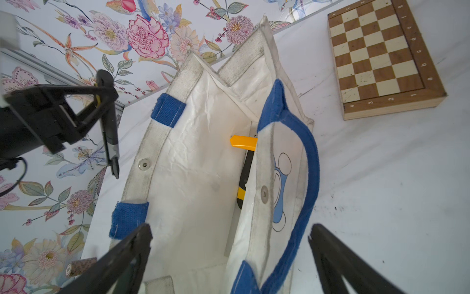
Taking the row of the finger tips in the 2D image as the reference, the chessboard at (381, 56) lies above it.
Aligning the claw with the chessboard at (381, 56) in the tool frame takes 269 mm right and 83 mm up.
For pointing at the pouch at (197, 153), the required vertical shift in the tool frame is down.
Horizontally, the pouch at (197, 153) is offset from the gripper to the left.
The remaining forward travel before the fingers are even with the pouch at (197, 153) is 186 mm.
